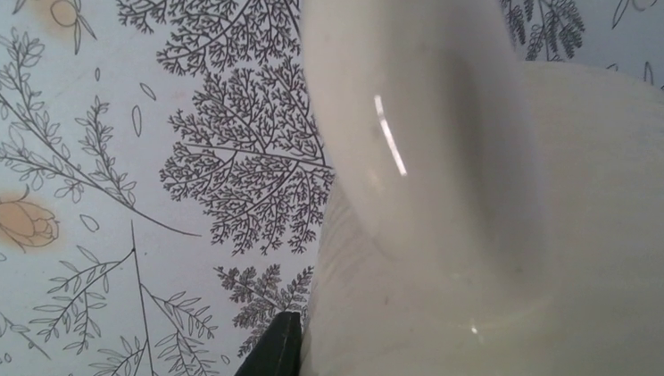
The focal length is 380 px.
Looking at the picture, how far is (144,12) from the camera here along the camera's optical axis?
103 millimetres

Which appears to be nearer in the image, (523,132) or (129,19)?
(129,19)

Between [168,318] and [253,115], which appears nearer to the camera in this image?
[253,115]

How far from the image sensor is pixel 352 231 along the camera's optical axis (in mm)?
128

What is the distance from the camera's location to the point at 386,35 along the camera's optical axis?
0.110 metres

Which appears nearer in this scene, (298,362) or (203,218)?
(298,362)

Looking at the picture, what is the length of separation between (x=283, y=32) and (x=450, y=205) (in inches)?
2.84

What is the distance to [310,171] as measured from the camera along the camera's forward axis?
0.124 metres

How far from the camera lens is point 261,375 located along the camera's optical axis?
0.062 meters

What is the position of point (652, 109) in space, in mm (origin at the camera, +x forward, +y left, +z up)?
(129, -105, 26)

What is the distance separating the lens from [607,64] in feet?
0.402

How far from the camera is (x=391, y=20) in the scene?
0.359 feet

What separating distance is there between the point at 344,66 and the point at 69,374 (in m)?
0.153

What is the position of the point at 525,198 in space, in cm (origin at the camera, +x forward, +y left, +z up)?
(12.3, -6.1, -0.3)

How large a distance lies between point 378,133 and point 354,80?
0.056 feet

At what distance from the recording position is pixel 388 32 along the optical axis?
11.0cm

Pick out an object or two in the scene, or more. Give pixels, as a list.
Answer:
- cream-yellow mug (474, 245)
